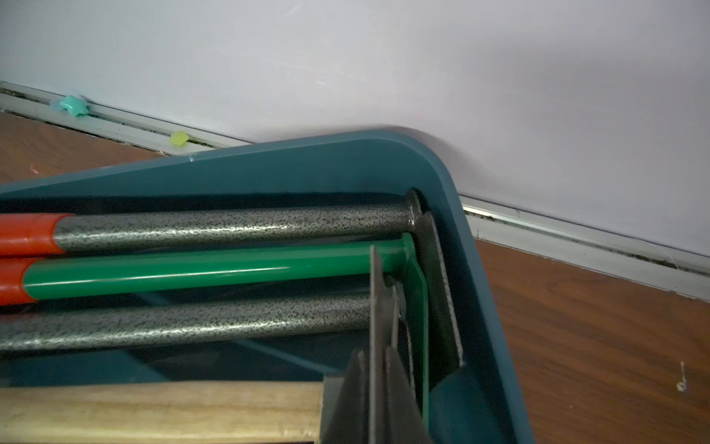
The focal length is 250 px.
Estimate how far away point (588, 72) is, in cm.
11.4
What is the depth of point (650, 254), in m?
0.198
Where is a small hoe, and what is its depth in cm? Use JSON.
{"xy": [193, 323], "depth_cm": 14.3}
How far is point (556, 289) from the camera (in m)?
0.192
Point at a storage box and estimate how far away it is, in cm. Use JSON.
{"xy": [307, 152], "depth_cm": 17.0}
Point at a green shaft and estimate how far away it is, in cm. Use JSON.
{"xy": [193, 269], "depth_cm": 15.5}
